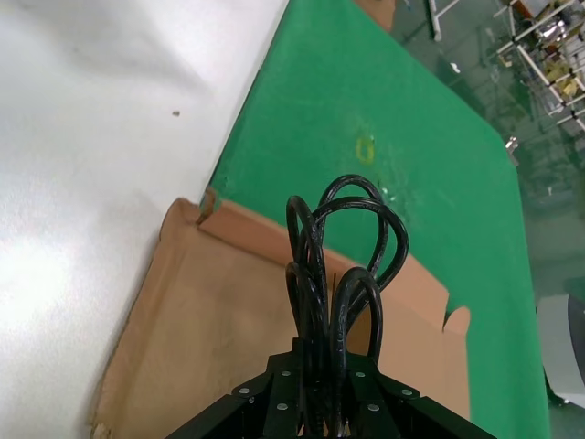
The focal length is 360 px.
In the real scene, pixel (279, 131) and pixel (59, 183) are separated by 0.230m, point to point.
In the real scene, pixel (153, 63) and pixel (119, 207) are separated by 0.161m, point to point.
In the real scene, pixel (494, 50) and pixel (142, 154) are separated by 4.221m, point to point.
